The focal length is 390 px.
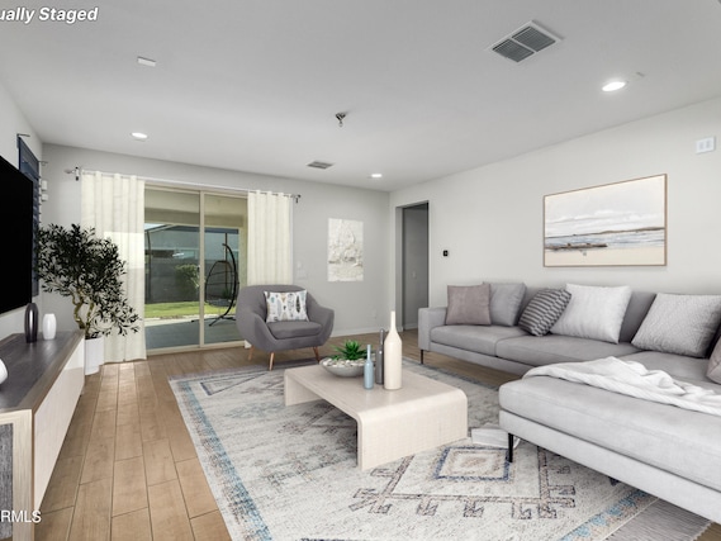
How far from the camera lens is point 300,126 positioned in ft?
12.0

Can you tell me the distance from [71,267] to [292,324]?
214 centimetres

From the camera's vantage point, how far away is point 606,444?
5.53ft

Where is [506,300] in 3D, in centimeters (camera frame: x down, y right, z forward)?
(32, 153, 413)

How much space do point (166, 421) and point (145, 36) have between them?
2484 millimetres

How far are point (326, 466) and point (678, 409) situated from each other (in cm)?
167

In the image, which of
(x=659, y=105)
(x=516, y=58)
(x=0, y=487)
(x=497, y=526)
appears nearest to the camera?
(x=0, y=487)

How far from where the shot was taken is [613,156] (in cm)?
373

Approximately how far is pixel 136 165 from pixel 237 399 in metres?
3.23

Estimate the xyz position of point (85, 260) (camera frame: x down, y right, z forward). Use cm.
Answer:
(-9, -251, 353)

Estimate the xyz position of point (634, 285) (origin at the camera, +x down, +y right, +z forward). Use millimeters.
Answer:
(142, 2522, 3629)

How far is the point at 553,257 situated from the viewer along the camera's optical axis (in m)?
4.22

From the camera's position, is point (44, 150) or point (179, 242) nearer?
point (44, 150)

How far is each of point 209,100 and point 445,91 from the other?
1854 mm

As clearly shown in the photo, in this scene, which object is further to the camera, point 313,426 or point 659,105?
point 659,105

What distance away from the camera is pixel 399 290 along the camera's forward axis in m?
6.81

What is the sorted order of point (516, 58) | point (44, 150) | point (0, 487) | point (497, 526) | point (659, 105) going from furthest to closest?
point (44, 150), point (659, 105), point (516, 58), point (497, 526), point (0, 487)

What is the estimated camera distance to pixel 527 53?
243 cm

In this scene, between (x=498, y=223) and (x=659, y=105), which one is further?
(x=498, y=223)

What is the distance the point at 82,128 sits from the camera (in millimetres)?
3710

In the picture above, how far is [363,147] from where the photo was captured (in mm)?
4333

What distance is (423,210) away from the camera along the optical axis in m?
7.19

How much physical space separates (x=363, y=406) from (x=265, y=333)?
7.10 ft
